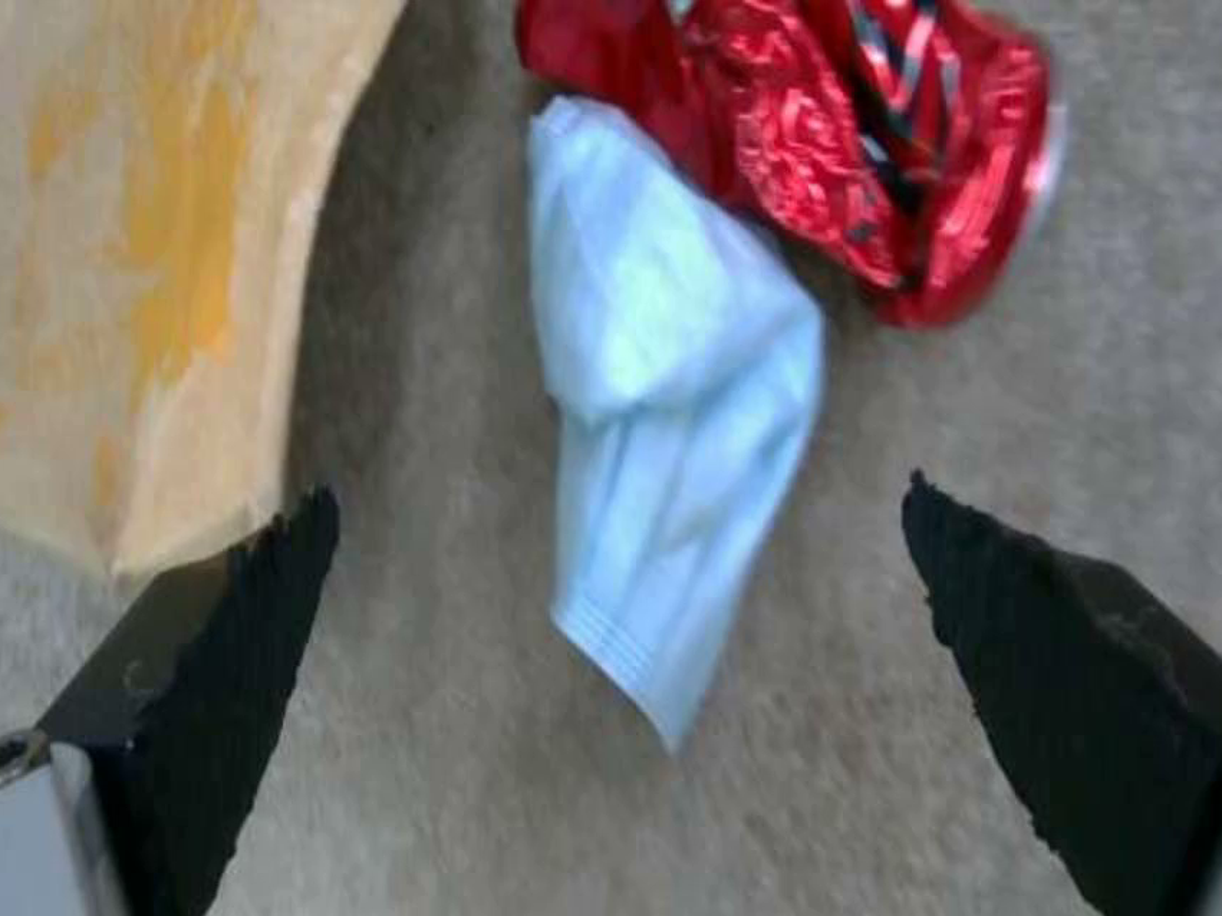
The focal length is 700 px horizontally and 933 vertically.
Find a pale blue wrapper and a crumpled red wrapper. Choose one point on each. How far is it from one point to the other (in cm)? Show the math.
Pale blue wrapper: pixel (662, 431), depth ≈ 15.7 cm
Crumpled red wrapper: pixel (812, 131), depth ≈ 16.1 cm
Gap across the image ≈ 6.3 cm
Depth gap = 16.1 - 15.7 = 0.4 cm
Total distance = √(gap across the image² + depth gap²) = √(6.3² + 0.4²) = 6.3 cm
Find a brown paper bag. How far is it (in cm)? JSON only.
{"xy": [94, 260], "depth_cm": 14.0}
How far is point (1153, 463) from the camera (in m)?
0.186
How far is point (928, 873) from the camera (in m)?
0.183
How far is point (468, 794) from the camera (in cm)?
19.2
